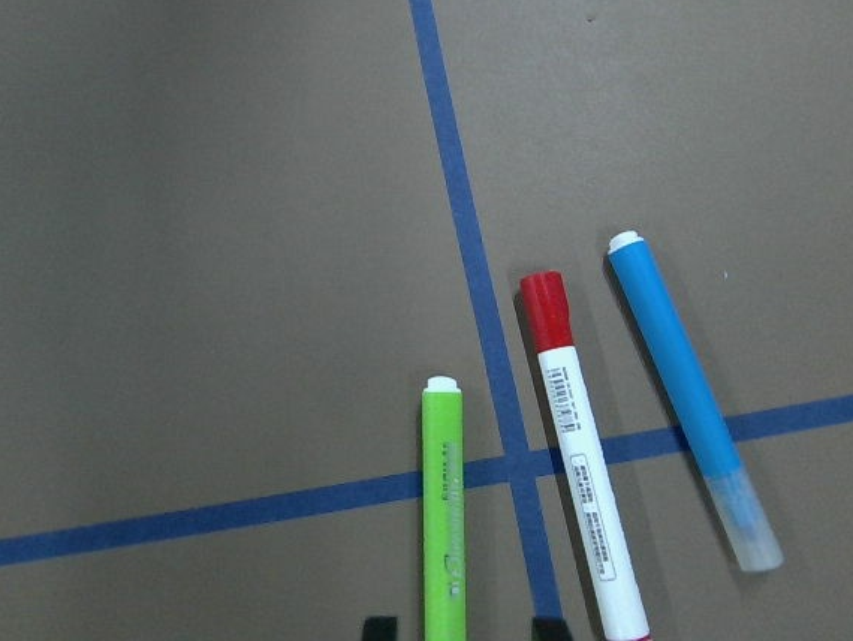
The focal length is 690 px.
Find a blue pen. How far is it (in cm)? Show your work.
Location: (751, 536)
Opposite edges: (618, 234), (765, 570)
Size in pixels = sqrt((765 - 618)^2 + (570 - 234)^2) = 367 px
Physical size ≈ 13.3 cm
Distance from the camera = focal length * physical size / size in pixels = 690 * 13.3 / 367 = 25.0 cm
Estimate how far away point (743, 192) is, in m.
0.290
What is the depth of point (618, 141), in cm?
29.8
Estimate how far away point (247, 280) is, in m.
0.293
